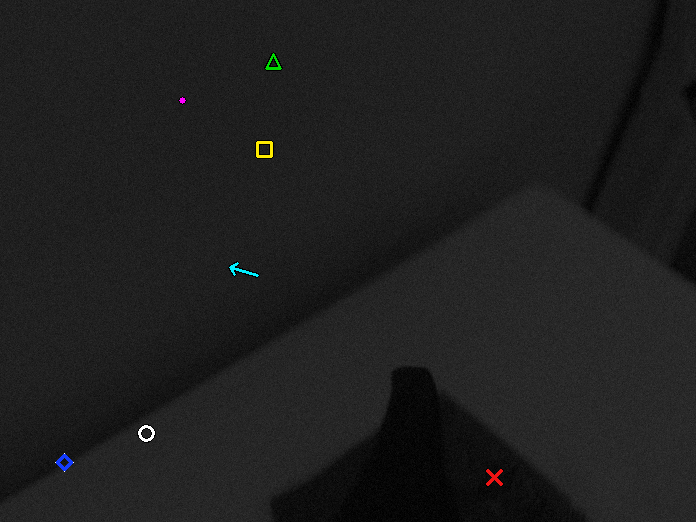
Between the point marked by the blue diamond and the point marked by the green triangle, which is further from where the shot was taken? My answer is the point marked by the blue diamond.
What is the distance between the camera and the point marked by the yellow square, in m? The camera is 0.71m from the point marked by the yellow square.
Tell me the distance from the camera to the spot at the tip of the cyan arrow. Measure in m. About 0.79m.
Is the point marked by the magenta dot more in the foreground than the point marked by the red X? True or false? true
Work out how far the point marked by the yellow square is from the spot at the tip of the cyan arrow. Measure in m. Roughly 0.16m.
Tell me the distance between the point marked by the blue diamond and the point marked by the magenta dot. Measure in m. The distance is about 0.46m.
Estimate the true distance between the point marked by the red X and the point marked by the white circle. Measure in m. About 0.39m apart.
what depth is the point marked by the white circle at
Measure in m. Around 0.76m.
